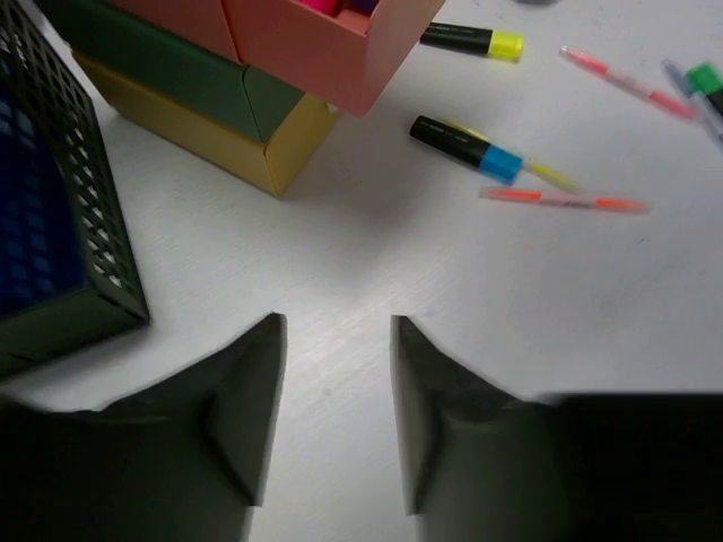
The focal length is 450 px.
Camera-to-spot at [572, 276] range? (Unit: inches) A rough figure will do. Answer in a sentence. The spot at [572, 276] lies at roughly 15 inches from the camera.
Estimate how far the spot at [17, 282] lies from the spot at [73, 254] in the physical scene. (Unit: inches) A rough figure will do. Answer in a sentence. Measured in 3D, the distance from the spot at [73, 254] to the spot at [17, 282] is 3 inches.
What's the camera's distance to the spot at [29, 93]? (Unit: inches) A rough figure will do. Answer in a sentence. The distance from the camera to the spot at [29, 93] is 12 inches.
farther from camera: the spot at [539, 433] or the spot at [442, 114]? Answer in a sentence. Out of the spot at [539, 433] and the spot at [442, 114], the one further from the camera is the spot at [442, 114].
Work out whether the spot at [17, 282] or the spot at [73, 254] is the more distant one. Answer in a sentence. Comparing the spot at [73, 254] and the spot at [17, 282], the more distant object is the spot at [73, 254].
